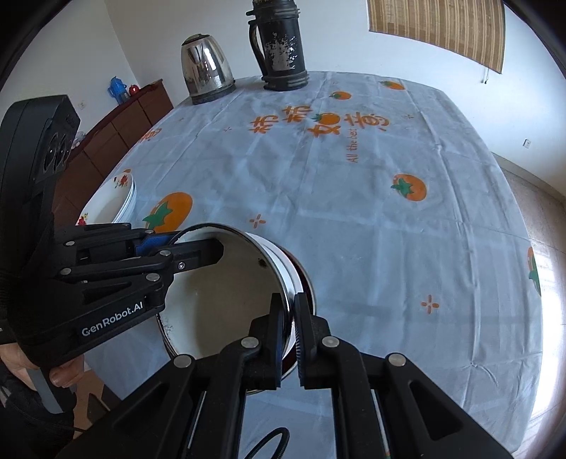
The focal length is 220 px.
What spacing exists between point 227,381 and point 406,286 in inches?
7.89

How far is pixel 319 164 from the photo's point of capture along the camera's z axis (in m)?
0.305

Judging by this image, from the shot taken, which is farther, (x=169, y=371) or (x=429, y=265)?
(x=429, y=265)

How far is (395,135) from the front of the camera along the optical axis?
12.87 inches

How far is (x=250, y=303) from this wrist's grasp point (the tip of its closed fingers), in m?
0.029

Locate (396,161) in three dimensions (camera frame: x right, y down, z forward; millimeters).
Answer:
(173, -128, 291)

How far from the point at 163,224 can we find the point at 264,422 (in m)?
0.292

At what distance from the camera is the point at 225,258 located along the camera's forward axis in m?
0.150

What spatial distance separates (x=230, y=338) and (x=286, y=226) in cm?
14.9

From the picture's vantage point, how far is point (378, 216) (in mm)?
244

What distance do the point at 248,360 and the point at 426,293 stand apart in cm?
19.9

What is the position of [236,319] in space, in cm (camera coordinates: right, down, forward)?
(-3.4, 5.4, 14.4)

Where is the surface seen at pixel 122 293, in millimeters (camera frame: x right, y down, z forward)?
(-69, 22, 72)

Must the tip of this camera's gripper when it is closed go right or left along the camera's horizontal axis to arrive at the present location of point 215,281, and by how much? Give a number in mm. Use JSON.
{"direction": "left", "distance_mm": 53}

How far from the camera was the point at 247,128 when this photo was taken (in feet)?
1.305

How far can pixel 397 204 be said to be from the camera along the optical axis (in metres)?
0.249

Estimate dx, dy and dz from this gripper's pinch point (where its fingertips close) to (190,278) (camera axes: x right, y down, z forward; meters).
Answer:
(-0.074, -0.010, 0.024)

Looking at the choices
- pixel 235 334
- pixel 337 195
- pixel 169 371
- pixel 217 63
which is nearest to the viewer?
pixel 169 371

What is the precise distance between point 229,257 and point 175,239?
0.136ft

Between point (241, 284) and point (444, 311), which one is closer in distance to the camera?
point (241, 284)

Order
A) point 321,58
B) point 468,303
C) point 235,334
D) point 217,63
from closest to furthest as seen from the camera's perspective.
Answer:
point 235,334
point 468,303
point 217,63
point 321,58

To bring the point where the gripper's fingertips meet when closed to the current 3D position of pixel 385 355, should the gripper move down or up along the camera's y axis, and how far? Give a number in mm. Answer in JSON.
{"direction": "down", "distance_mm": 68}

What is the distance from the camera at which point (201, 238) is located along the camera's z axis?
5.58 inches

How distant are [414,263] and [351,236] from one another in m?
0.078

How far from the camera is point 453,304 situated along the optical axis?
175 mm

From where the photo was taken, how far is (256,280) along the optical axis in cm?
14.4

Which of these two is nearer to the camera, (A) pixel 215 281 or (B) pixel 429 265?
(A) pixel 215 281
